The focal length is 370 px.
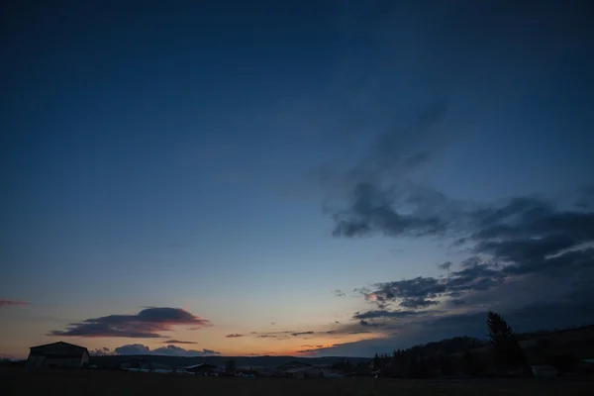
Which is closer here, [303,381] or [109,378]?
[109,378]

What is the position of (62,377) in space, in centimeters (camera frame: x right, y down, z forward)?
(-2733, 2097, 4281)

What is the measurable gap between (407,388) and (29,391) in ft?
141

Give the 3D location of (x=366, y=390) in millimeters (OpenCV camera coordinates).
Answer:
(8664, 23902, 45531)

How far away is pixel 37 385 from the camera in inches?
1235

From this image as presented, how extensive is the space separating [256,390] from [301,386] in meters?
11.8

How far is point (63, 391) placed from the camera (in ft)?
94.4

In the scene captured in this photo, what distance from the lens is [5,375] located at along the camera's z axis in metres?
40.1

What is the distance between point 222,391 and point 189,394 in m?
7.36

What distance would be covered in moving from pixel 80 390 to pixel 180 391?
905 centimetres

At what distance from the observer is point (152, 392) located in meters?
33.4

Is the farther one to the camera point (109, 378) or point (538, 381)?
point (538, 381)

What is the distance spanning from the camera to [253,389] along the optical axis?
150ft

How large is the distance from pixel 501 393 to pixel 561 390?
9767 millimetres

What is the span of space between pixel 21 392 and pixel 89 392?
478 centimetres

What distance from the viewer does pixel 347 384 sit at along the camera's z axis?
58.8 meters

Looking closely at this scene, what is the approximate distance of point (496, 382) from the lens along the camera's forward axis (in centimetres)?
6738

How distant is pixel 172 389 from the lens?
1484 inches

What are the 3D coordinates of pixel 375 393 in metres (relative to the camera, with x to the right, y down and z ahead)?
(8.81, 21.89, 41.06)

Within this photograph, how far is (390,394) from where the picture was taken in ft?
128
